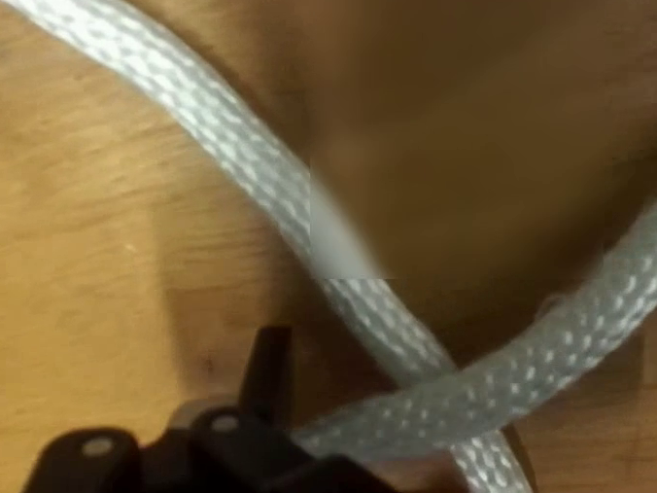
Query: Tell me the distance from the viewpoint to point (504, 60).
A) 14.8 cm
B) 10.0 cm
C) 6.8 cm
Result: A)
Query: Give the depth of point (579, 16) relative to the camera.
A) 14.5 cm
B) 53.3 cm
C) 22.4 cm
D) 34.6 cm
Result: A)
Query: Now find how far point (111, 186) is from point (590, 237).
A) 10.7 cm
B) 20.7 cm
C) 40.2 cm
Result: A)
